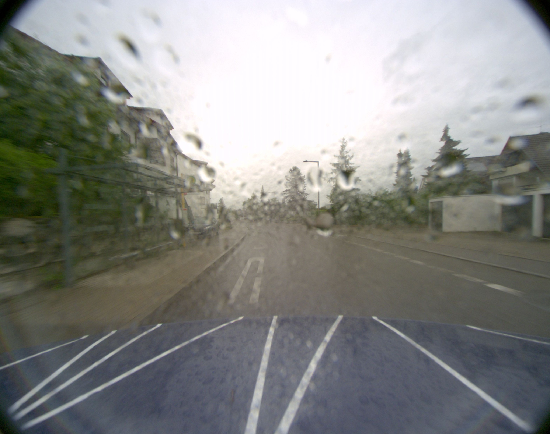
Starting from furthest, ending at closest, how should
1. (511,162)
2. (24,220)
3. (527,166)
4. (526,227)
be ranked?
(511,162) → (527,166) → (526,227) → (24,220)

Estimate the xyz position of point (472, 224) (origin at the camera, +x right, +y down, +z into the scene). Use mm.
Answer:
(13186, 355, 12980)

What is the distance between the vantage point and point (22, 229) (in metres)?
3.60

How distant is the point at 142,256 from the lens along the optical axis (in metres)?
5.34

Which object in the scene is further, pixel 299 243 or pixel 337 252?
pixel 299 243

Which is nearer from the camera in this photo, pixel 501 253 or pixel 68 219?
pixel 68 219

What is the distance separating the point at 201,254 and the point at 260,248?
321 centimetres

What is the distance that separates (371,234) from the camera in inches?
554

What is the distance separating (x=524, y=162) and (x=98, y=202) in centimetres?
3985

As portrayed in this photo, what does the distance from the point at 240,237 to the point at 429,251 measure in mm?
11261

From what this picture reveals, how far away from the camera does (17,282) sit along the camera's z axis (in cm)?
335

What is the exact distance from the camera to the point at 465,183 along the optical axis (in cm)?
2158

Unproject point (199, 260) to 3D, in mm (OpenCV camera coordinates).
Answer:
(-2759, 1484, 6983)

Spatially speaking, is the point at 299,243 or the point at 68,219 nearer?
the point at 68,219

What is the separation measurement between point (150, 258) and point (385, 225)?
2148 centimetres

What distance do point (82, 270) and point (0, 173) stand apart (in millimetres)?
2296

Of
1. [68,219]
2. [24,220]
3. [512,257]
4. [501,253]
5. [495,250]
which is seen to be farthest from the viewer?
[495,250]

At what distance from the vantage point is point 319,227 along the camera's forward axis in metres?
22.9

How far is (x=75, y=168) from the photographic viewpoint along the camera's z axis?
6624mm

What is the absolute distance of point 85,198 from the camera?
5.14 m

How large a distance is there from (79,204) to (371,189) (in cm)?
2331

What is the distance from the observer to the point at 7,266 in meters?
3.33

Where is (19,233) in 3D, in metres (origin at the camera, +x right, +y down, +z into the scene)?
(-4.71, 0.26, 3.54)
